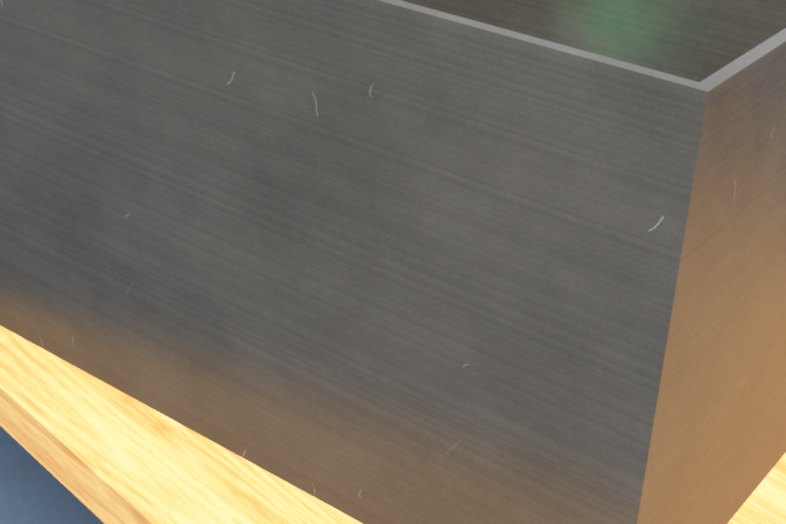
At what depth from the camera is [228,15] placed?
1.515 ft

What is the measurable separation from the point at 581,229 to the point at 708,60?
1.024ft

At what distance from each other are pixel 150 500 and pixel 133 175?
134 millimetres

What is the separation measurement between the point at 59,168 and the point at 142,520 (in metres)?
0.156

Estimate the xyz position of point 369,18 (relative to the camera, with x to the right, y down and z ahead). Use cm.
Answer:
(-0.8, -8.0, 42.2)

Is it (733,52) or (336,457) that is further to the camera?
(733,52)

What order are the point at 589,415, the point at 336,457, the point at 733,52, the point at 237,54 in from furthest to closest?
the point at 733,52
the point at 336,457
the point at 237,54
the point at 589,415

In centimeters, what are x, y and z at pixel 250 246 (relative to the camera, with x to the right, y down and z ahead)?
(-5.5, -0.6, 50.2)

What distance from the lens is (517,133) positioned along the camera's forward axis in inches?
15.85

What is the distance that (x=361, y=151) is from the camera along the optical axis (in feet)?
1.466

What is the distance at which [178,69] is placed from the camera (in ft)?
1.604

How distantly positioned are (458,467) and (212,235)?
135 millimetres

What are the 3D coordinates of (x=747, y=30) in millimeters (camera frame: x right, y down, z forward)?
(181, -118, 659)

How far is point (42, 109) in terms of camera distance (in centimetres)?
55.3

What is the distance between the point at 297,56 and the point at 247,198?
0.226 feet

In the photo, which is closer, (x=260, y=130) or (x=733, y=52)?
(x=260, y=130)

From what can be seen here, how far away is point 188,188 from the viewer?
513 mm

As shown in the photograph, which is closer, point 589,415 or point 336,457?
point 589,415

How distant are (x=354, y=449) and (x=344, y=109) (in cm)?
14.3

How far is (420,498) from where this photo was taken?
498 millimetres

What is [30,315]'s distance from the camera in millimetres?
623

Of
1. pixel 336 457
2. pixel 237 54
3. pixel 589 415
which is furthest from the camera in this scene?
pixel 336 457

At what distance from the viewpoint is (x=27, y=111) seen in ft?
1.839
